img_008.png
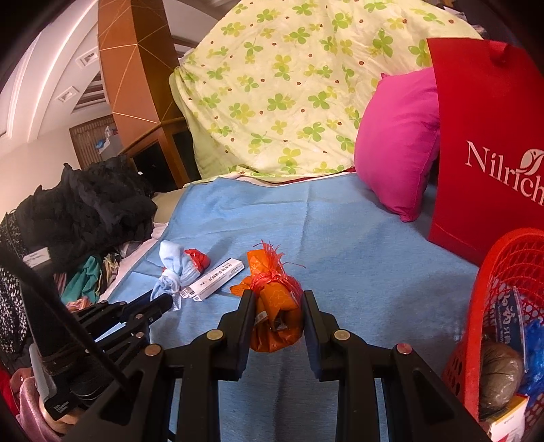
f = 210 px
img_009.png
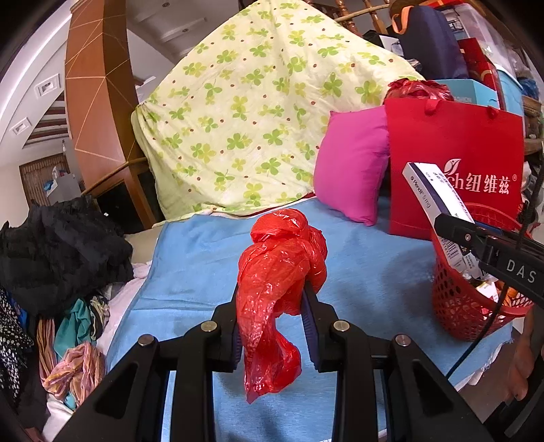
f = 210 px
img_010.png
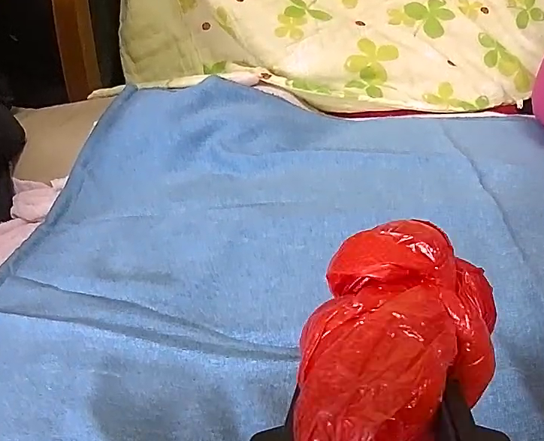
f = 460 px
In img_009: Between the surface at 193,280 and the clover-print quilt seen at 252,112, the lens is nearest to the surface at 193,280.
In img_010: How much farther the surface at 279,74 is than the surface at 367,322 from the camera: 741 mm.
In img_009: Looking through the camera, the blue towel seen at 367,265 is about 410 mm away.
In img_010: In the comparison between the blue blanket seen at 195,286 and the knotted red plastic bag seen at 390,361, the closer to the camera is the knotted red plastic bag.
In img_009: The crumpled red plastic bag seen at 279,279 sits 89 mm from the camera.
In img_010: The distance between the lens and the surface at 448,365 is 93 mm.
